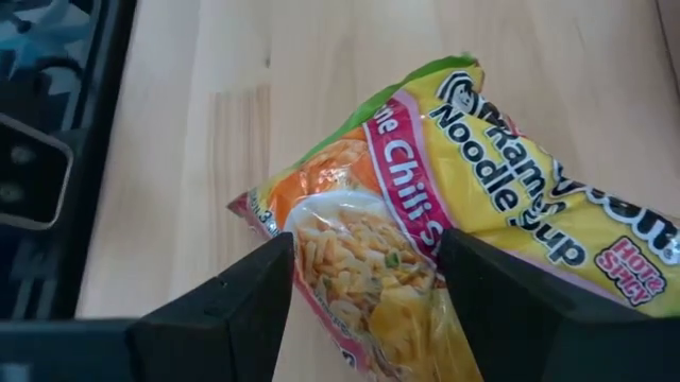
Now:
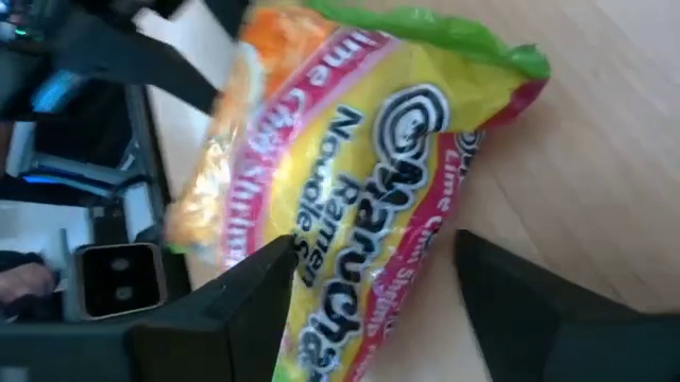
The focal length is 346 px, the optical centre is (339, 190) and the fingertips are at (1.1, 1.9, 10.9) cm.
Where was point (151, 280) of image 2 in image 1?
[53, 193]
